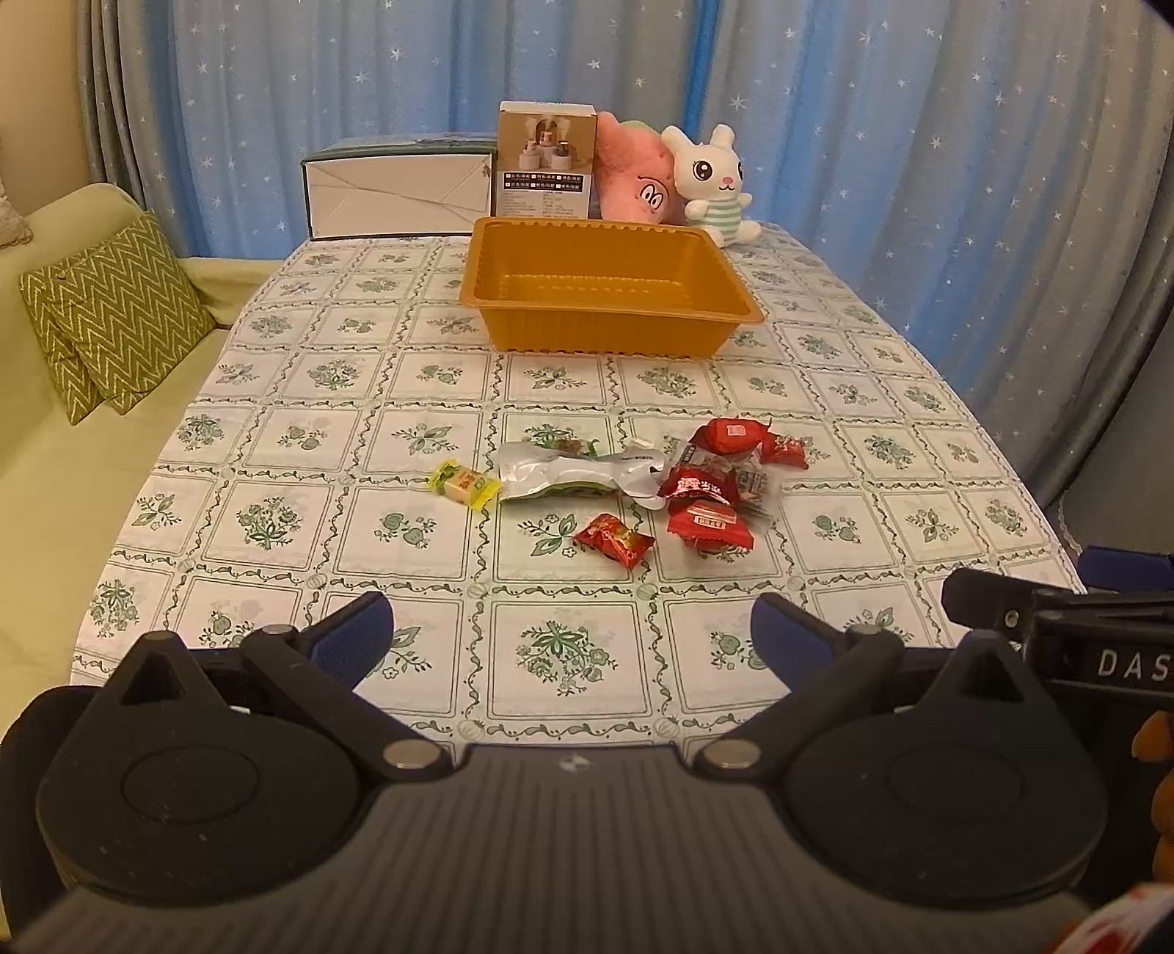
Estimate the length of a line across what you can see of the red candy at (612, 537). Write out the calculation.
Real span ≈ 4.0 cm
Edges: (589, 524), (643, 554)
Apparent span = √((643 - 589)² + (554 - 524)²) = 62 px
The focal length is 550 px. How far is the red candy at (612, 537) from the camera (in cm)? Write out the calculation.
Depth = focal length · real span / apparent span = 550 · 4.0 / 62 = 35.5 cm
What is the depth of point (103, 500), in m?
0.72
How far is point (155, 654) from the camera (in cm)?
7.1
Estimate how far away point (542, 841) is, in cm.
4.6
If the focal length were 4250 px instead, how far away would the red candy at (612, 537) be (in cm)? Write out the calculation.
Depth = focal length · real span / apparent span = 4250 · 4.0 / 62 = 274.2 cm
